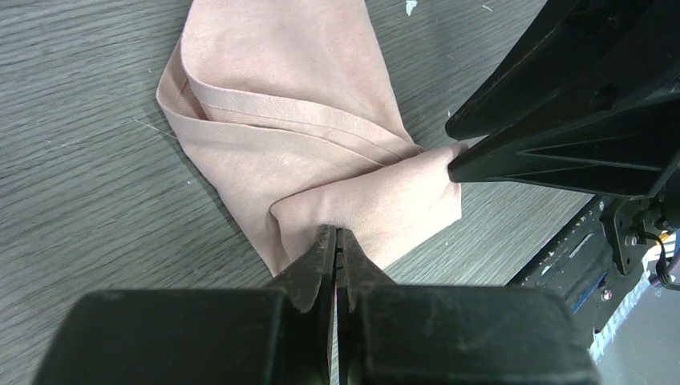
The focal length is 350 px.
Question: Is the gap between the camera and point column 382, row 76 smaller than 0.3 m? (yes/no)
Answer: Yes.

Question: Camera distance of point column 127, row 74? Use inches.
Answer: The camera sees point column 127, row 74 at a depth of 4.9 in.

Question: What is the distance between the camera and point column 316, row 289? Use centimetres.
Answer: From where the picture was taken, point column 316, row 289 is about 8.1 cm away.

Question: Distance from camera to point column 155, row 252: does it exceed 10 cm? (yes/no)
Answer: Yes.

